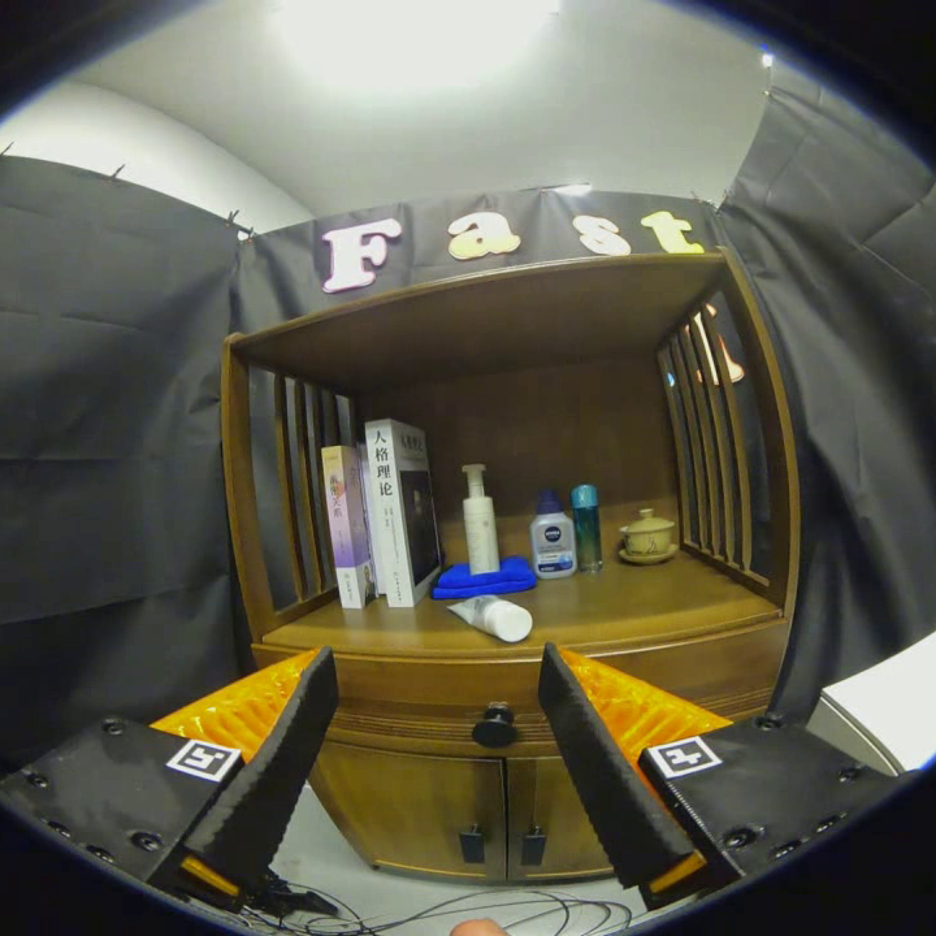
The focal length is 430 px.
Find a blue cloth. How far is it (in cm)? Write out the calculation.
Position in the image: (460, 586)
Edges: (436, 584), (532, 571)
Size in pixels = √((532 − 436)² + (584 − 571)²) = 97 px
Real size ≈ 12.7 cm
Distance = focal length × real size ÷ size in pixels = 430 × 12.7 ÷ 97 = 56.3 cm
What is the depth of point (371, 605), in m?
0.53
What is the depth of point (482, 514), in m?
0.59
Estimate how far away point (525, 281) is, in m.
0.36
